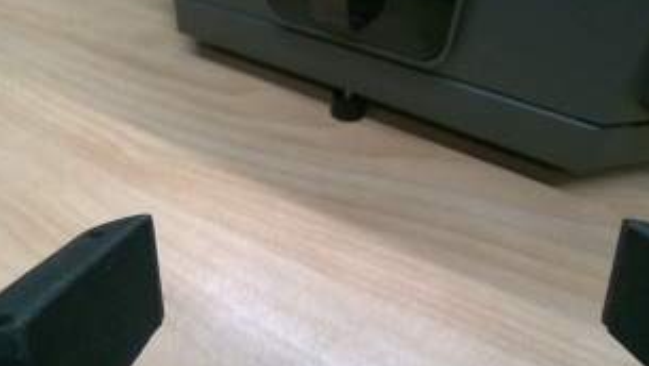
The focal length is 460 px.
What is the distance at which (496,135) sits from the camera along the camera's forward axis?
0.809ft

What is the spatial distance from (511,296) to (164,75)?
0.804 feet

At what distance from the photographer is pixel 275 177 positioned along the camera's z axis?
237 mm

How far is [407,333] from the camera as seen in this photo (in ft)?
0.57

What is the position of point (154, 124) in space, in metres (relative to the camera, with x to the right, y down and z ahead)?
(-0.094, -0.032, 0.262)

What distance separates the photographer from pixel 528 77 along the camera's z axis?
0.727ft

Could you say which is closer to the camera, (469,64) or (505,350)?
(505,350)

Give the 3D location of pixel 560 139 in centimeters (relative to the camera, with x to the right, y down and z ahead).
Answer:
(11.8, -2.2, 22.8)

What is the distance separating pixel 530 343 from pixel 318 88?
20.7 cm

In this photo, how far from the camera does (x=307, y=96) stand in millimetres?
304

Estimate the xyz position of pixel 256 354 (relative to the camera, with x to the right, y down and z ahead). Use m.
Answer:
(-0.024, 0.061, 0.163)

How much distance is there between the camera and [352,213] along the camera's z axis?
0.720 ft

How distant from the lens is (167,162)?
23.6 cm

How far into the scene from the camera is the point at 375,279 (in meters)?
0.19

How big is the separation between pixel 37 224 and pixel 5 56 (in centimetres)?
16.7

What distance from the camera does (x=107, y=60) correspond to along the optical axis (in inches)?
12.29

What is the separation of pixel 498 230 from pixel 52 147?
22.6 centimetres

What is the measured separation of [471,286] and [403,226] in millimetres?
42

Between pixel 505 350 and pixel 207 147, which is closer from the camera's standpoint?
pixel 505 350

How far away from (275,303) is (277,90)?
16.6 cm
